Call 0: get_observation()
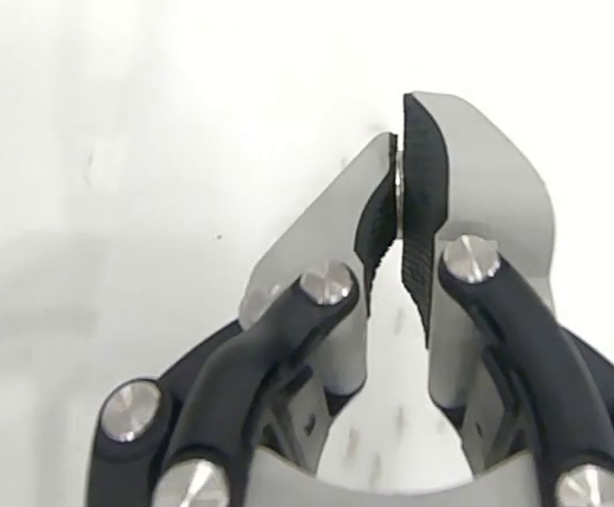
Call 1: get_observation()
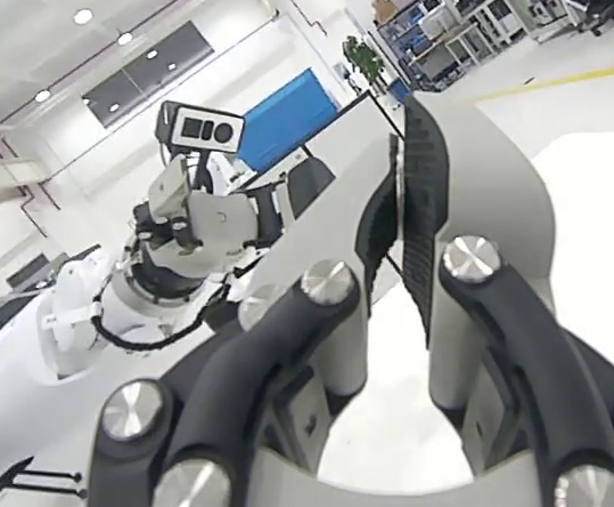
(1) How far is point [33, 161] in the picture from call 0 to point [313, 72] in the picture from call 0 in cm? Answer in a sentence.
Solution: Measured point to point, point [33, 161] in the picture from call 0 and point [313, 72] in the picture from call 0 are 9 cm apart.
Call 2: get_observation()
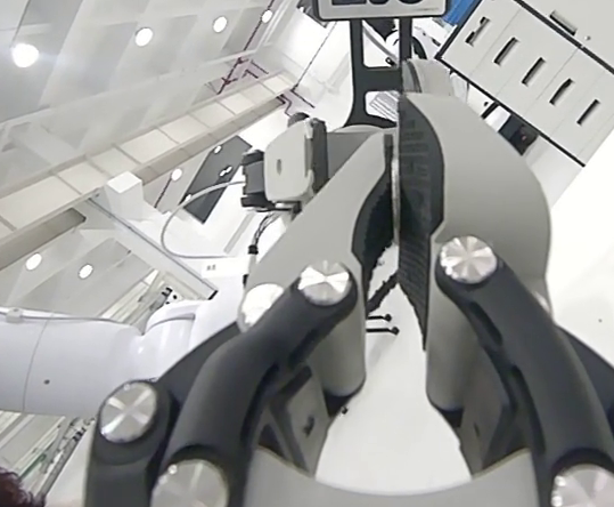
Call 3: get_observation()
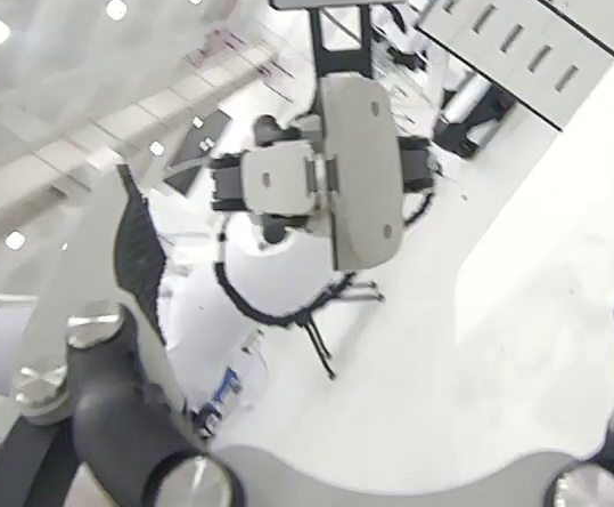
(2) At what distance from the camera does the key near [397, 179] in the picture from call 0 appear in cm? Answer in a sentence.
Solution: The key near [397, 179] in the picture from call 0 has a depth from the camera of 11 cm.
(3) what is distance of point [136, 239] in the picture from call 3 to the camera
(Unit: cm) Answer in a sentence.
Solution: Measured from the camera, point [136, 239] in the picture from call 3 is 12 cm away.
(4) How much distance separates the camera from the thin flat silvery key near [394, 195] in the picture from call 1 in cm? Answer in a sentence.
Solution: By my estimate, the thin flat silvery key near [394, 195] in the picture from call 1 is 12 cm from the camera.
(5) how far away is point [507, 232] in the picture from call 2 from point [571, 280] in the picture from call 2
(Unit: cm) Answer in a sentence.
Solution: The straight-line distance between point [571, 280] in the picture from call 2 and point [507, 232] in the picture from call 2 is 40 cm.
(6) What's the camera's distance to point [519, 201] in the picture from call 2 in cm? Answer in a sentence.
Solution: Relative to the camera, point [519, 201] in the picture from call 2 sits at a depth of 10 cm.
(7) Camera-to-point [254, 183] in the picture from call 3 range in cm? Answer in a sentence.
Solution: The camera sees point [254, 183] in the picture from call 3 at a depth of 27 cm.
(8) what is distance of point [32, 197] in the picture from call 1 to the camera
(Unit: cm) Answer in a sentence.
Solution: In camera coordinates, point [32, 197] in the picture from call 1 has a depth of 633 cm.
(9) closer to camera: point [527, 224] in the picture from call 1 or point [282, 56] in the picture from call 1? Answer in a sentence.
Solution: For point [527, 224] in the picture from call 1 versus point [282, 56] in the picture from call 1, closer to the camera is point [527, 224] in the picture from call 1.
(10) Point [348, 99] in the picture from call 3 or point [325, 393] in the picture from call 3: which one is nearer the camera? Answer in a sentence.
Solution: Comparing how far point [348, 99] in the picture from call 3 and point [325, 393] in the picture from call 3 are from the camera, the nearer is point [348, 99] in the picture from call 3.
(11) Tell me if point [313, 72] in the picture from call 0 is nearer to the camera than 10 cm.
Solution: no
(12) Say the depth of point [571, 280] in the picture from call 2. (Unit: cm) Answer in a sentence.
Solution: Seen from the camera, point [571, 280] in the picture from call 2 lies at a depth of 45 cm.
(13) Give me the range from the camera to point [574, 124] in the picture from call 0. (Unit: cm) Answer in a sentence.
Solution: Point [574, 124] in the picture from call 0 appears at a camera distance of 18 cm.
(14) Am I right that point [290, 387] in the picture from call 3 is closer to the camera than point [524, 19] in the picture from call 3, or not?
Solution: no
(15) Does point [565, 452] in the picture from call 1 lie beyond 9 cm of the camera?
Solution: no
